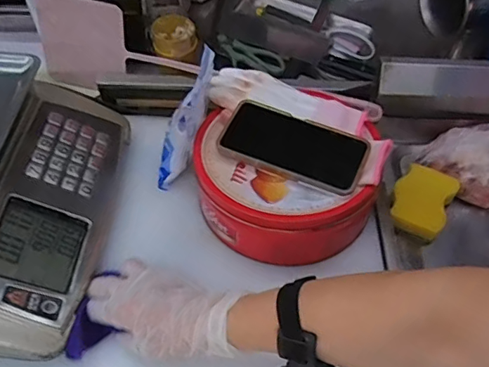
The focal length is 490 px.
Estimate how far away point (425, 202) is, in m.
0.629
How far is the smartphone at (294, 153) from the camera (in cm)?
57.5
